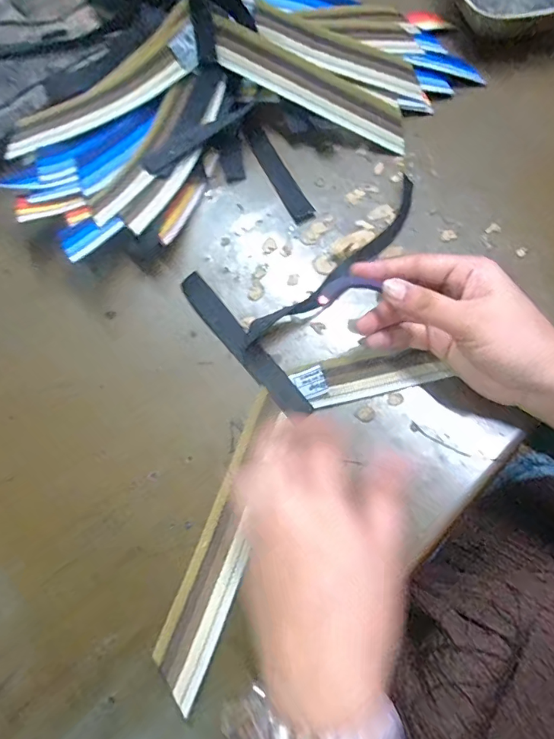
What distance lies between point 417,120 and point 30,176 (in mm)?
313

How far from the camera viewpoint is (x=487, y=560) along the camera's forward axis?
0.350 meters

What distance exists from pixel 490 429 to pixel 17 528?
30.5 centimetres

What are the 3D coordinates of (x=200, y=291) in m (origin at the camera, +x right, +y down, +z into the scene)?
(-0.056, -0.058, 0.349)

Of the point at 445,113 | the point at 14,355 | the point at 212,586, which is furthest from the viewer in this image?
the point at 445,113

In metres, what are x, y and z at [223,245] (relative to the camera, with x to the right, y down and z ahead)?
(-0.041, -0.097, 0.362)

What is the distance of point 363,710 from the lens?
0.192 meters

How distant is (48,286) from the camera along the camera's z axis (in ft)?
1.195

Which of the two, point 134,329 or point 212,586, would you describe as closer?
point 212,586

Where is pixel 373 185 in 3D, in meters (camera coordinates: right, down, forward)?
(0.078, -0.149, 0.366)

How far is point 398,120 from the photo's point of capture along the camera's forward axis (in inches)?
14.60

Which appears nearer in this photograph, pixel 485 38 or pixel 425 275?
pixel 425 275

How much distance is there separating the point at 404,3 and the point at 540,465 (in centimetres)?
46.0

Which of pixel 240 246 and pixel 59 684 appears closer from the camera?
pixel 59 684

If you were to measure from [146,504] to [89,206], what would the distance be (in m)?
0.223

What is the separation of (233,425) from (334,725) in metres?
0.171

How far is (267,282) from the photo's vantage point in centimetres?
34.9

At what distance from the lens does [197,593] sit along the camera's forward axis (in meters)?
0.281

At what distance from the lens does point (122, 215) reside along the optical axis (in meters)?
0.350

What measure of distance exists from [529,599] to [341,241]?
0.278 m

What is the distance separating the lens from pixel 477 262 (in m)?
0.270

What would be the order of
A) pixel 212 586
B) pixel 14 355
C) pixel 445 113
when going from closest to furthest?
pixel 212 586, pixel 14 355, pixel 445 113

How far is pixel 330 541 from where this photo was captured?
210mm
